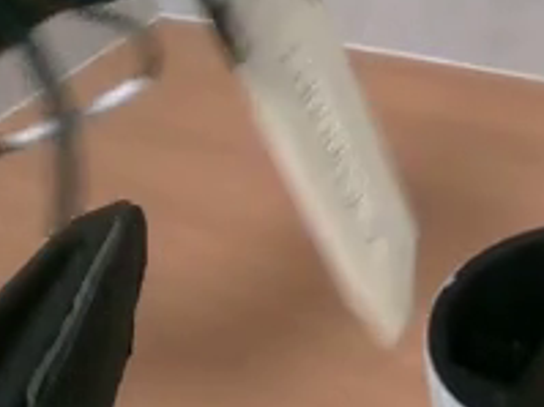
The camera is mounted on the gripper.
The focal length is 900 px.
Q: Distance of the point at (x=198, y=47) relative to the point at (x=441, y=64)? Measure in inches.
A: 15.4
Q: Give me the depth of the point at (x=474, y=351). Measure in inches.
A: 17.1
Q: Say the depth of the point at (x=441, y=64). Measure in inches.
A: 40.2
